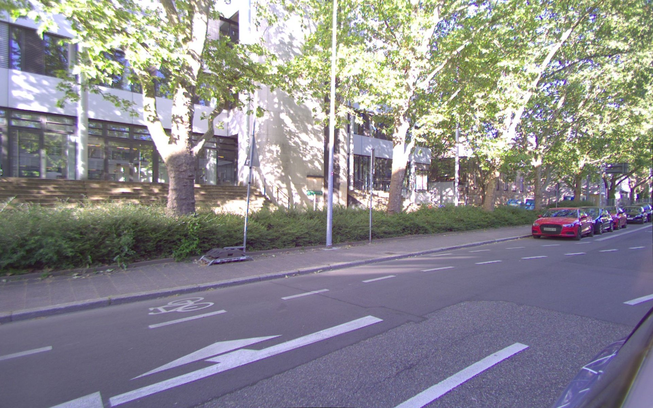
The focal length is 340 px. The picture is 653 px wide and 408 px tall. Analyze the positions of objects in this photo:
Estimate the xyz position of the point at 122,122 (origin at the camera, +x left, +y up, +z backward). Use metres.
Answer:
(10.90, 4.09, -18.47)

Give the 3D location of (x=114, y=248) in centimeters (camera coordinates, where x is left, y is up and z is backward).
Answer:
(431, -96, -699)

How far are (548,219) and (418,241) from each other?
7.21 m

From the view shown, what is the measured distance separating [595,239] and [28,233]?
18746 mm

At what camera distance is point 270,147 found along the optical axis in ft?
62.5

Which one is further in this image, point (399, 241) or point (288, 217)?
point (399, 241)

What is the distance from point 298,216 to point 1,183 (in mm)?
10741

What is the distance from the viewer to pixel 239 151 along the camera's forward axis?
67.9 ft

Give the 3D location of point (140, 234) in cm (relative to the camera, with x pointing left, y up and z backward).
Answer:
(397, -73, -741)

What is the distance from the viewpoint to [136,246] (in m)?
7.61

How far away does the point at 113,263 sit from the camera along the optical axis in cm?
705

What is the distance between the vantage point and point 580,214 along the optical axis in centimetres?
1510

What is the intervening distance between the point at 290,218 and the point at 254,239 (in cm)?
243

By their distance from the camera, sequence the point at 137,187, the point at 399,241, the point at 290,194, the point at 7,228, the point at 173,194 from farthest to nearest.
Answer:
the point at 290,194
the point at 137,187
the point at 399,241
the point at 173,194
the point at 7,228

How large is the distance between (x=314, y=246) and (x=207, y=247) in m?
3.29

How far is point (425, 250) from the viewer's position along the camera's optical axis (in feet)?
35.2

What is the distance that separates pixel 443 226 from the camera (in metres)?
15.2

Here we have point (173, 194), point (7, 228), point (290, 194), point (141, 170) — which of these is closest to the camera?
point (7, 228)

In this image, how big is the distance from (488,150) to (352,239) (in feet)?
34.3

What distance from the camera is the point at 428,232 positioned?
14523mm

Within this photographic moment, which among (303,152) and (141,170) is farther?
(141,170)

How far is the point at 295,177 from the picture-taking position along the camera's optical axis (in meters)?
19.7

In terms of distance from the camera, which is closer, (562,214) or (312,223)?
(312,223)
